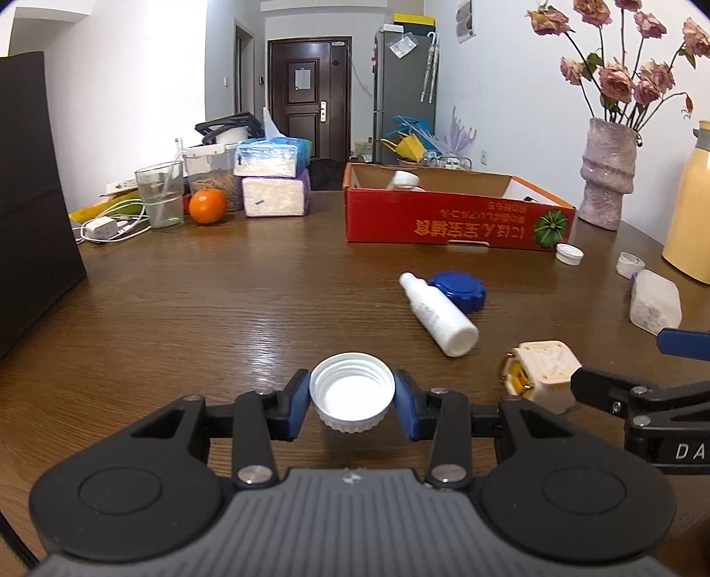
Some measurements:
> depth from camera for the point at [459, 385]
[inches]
Somewhere near 8.2 inches.
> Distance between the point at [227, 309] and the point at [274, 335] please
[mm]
It's about 63 millimetres.
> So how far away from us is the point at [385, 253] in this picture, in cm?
The camera is 39.4 centimetres from the point at [385, 253].
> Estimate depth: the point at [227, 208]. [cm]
Around 55.0 centimetres.
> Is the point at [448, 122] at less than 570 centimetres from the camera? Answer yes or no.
Yes
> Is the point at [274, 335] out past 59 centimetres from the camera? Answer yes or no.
No
